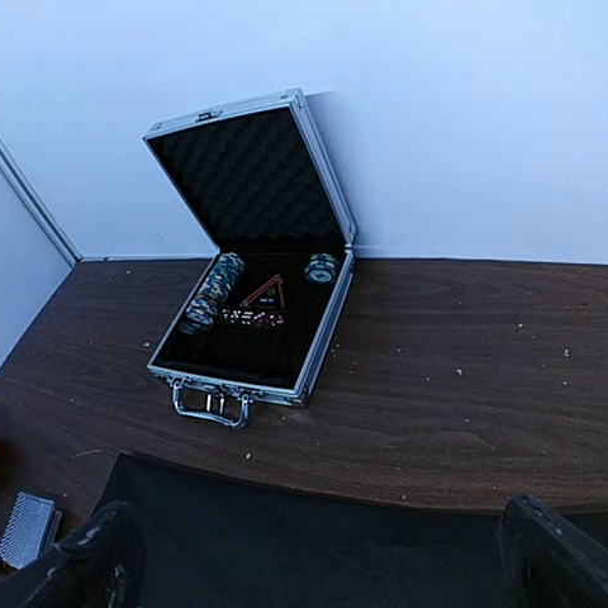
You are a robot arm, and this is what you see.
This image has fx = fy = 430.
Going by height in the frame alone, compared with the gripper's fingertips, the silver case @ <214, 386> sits higher.
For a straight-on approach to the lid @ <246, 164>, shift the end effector 7.8 centimeters to the left and 4.4 centimeters up.
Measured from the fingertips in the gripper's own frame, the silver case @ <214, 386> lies 10.8 centimeters to the left, 17.3 centimeters down and 30.8 centimeters forward.
